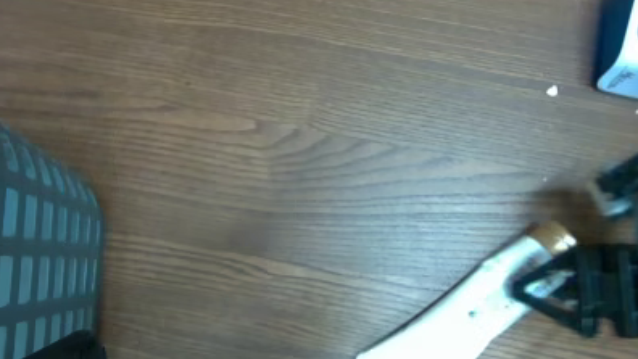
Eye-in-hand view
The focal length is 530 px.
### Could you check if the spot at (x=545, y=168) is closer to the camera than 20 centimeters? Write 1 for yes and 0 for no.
0

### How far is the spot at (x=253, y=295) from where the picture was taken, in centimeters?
47.1 centimeters

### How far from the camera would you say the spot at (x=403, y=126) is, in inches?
19.4 inches

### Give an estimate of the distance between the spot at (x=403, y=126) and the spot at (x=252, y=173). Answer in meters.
0.148 meters

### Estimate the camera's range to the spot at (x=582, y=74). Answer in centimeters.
49.7 centimeters

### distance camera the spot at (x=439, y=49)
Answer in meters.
0.505 meters

